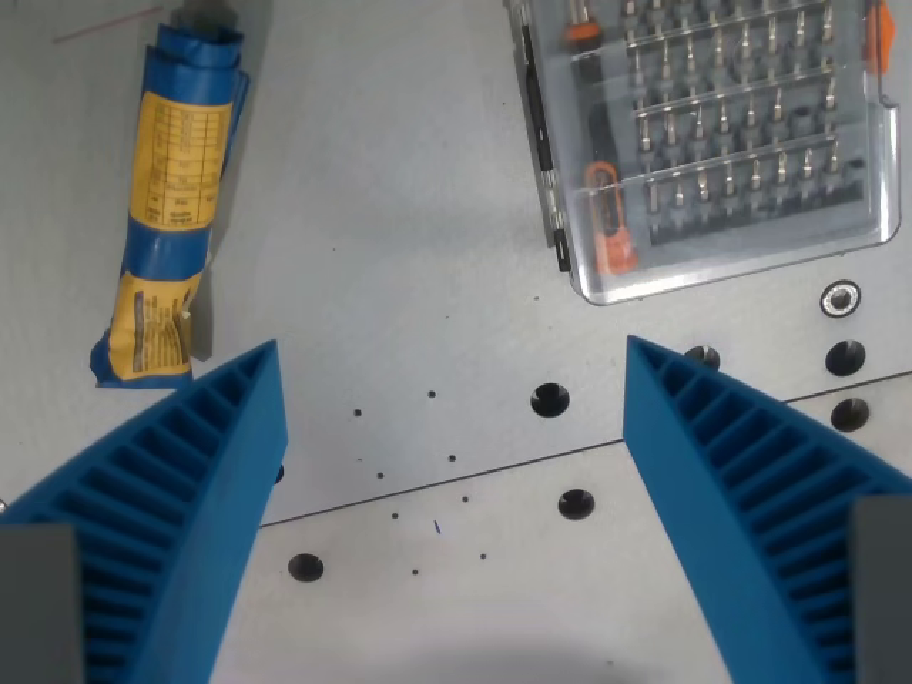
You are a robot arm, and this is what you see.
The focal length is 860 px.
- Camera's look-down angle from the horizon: 65°
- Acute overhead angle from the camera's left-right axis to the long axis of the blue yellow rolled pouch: 74°
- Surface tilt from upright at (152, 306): 80°
